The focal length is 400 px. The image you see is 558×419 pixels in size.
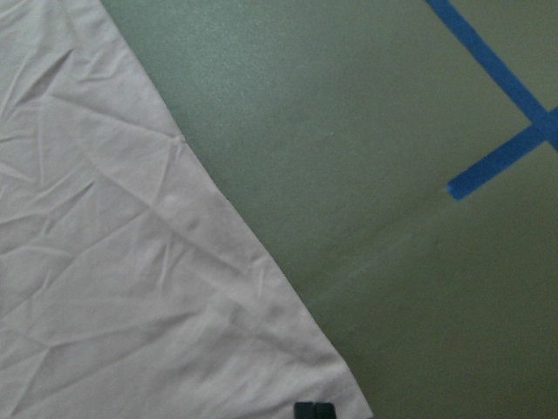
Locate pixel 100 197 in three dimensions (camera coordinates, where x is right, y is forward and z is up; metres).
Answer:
(-0.086, 0.194, 0.005)

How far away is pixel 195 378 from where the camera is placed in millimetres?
174

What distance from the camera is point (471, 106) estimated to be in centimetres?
19.7

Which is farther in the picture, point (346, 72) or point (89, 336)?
point (346, 72)

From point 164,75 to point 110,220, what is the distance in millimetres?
79

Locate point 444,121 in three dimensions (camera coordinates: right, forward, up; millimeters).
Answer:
(80, 196, 42)

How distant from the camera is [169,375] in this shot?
0.175 metres

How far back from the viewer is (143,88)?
206 mm

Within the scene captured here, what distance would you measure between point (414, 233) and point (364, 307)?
4.1 centimetres

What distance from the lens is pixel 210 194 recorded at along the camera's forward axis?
191 mm

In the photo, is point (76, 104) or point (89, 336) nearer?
point (89, 336)

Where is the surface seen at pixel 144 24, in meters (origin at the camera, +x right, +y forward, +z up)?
(-0.073, 0.216, 0.098)

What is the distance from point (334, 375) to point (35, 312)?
0.137m

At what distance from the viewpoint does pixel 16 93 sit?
209mm

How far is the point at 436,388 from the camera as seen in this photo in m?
0.169

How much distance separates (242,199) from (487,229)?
11.3cm

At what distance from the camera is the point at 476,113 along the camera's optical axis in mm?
196

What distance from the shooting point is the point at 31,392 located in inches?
6.93

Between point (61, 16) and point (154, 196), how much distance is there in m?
0.117

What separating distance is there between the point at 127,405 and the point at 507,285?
174mm
